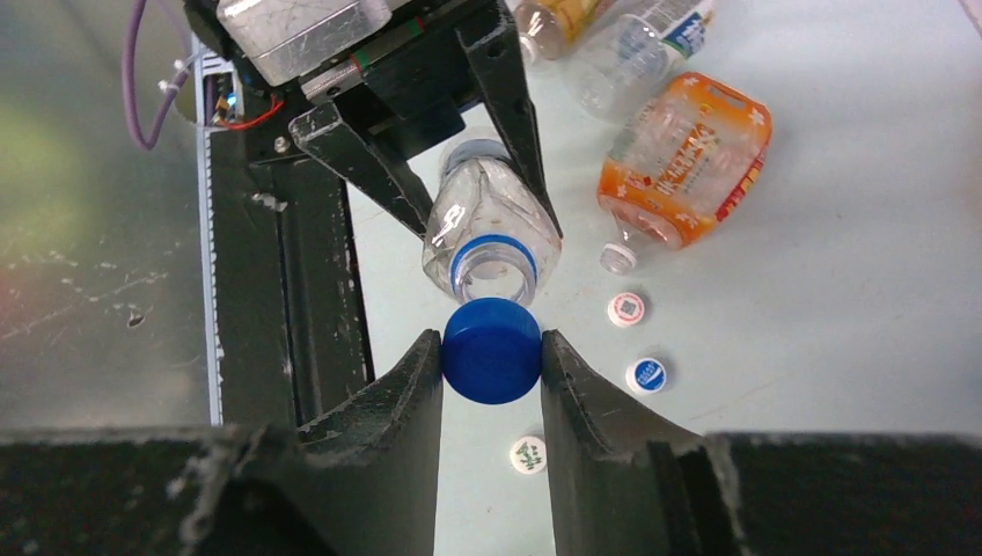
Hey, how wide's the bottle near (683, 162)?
15.3 centimetres

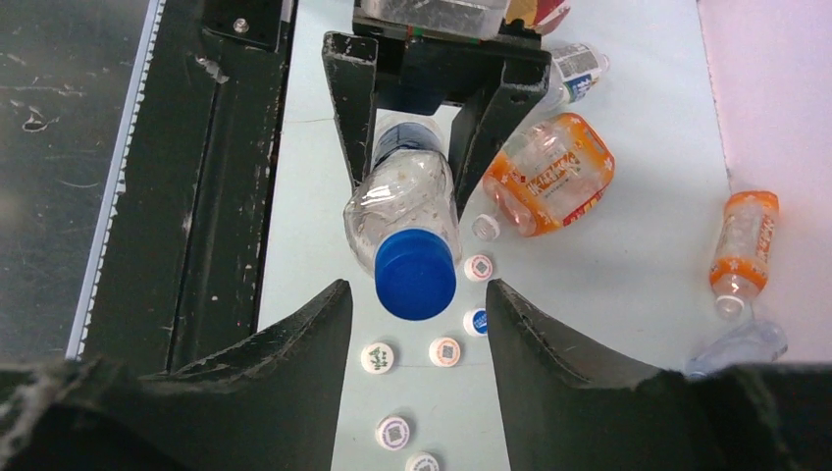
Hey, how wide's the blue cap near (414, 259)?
2.8 centimetres

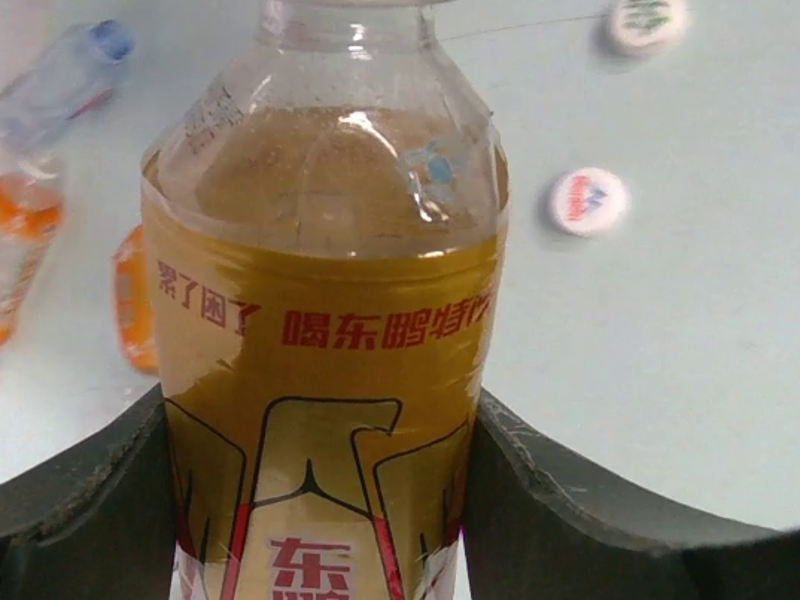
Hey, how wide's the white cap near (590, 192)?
3.4 centimetres

